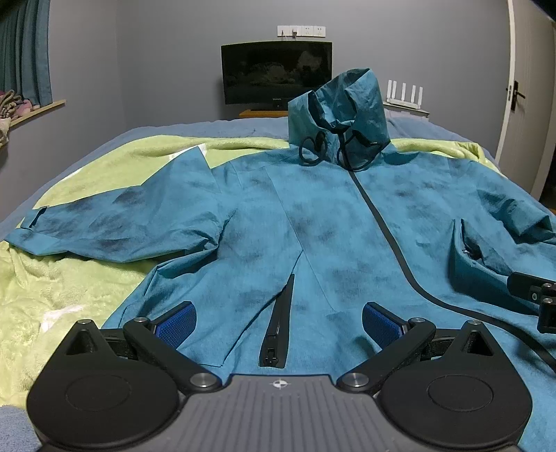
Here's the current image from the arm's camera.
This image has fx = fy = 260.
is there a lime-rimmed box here no
quick check: point 445,372 or point 436,49 closer to cam? Answer in a sentence. Point 445,372 is the nearer one.
Estimate depth: point 287,235. Tell me briefly. Estimated at 0.39 m.
